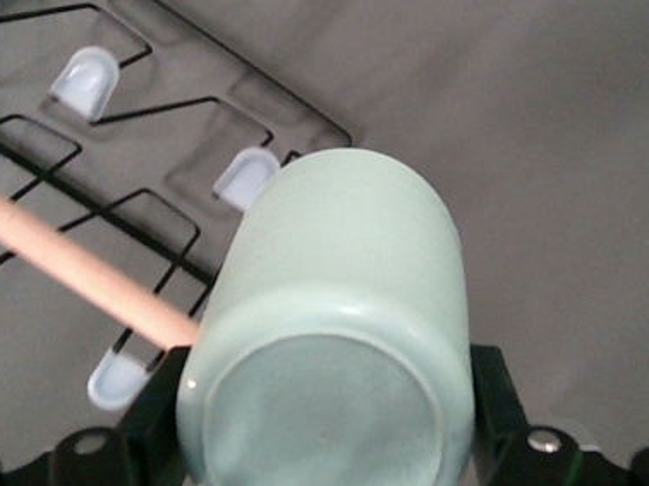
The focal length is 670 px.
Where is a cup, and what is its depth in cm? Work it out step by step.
Position in the image: (328, 402)
Endpoints: (189, 355), (469, 355)
Apparent size = 469 - 189 = 280 px
Actual size ≈ 5.4 cm
Depth = focal length * actual size / apparent size = 670 * 5.4 / 280 = 12.9 cm
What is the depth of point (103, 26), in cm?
39.1
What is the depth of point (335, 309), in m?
0.123
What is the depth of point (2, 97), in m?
0.399
